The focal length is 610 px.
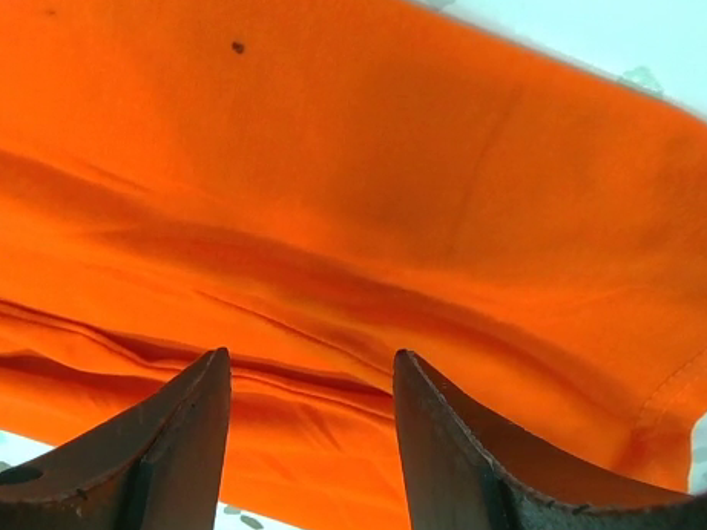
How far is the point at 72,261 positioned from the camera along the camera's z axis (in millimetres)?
183

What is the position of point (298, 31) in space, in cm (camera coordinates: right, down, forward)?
(-1.2, -5.2, 13.6)

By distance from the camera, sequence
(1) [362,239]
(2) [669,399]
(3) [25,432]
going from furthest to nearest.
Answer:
(3) [25,432], (2) [669,399], (1) [362,239]

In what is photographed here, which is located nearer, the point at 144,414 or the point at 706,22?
the point at 144,414

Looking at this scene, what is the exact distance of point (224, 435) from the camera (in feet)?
0.45

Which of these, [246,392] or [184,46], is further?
[246,392]

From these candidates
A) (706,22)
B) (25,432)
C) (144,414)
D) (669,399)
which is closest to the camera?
(144,414)

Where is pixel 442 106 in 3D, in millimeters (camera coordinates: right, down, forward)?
(21, -37, 144)

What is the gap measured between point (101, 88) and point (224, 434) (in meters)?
0.09

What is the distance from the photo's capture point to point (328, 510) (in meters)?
0.24

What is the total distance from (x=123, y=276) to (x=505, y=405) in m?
0.13

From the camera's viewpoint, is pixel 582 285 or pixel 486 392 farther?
pixel 486 392

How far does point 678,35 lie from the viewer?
0.13 metres

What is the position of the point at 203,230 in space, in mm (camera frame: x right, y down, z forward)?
(-43, -10, 170)

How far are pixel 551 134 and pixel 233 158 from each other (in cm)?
7.8

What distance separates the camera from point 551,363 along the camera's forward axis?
0.627 ft

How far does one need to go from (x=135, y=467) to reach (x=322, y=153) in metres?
0.10

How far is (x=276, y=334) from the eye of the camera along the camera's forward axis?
0.620 ft

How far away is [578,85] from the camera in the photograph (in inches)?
5.47

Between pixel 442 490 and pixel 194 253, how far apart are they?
0.350 ft

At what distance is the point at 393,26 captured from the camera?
0.13 meters

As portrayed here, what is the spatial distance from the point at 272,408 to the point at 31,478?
0.473 feet

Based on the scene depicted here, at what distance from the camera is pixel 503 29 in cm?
13.4
